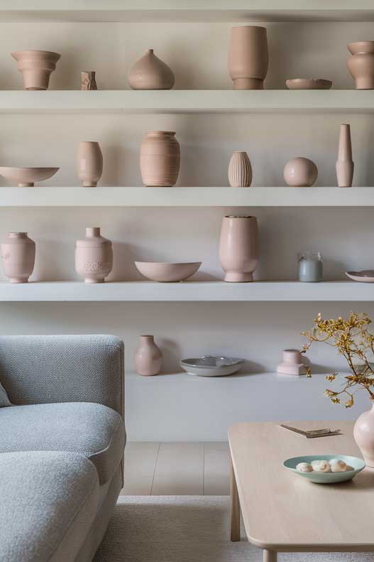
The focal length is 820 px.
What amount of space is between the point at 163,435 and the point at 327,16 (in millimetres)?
2186

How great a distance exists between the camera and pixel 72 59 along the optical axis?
4122 millimetres

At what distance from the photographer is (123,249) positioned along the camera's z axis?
4.19 metres

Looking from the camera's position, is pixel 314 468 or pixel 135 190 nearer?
pixel 314 468

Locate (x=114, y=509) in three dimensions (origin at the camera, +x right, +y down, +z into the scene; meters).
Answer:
(-0.26, 0.81, 2.91)

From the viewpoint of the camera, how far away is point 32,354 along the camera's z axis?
2.90 m

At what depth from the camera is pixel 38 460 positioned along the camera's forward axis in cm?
208

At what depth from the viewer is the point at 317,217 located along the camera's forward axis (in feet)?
13.7

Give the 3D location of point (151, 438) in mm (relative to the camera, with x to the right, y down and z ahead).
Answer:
(-174, 774, 4010)

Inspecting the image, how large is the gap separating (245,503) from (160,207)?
2353 mm

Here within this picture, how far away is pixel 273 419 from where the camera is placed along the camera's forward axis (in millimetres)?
3973

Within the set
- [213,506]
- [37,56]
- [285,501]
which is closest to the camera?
[285,501]

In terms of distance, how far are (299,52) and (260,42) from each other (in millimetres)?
301

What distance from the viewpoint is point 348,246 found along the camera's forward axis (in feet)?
13.6

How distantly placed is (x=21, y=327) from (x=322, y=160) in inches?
69.4

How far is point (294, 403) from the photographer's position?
3980 millimetres

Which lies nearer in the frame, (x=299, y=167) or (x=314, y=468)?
(x=314, y=468)

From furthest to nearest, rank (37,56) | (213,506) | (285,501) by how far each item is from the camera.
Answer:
(37,56) → (213,506) → (285,501)

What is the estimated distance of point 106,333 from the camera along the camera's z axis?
4.27 metres

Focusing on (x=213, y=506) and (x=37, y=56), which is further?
(x=37, y=56)

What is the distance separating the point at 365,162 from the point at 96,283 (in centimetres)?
148

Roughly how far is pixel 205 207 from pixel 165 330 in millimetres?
664

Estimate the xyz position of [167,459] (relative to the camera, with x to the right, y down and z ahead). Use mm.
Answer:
(-90, 803, 3680)
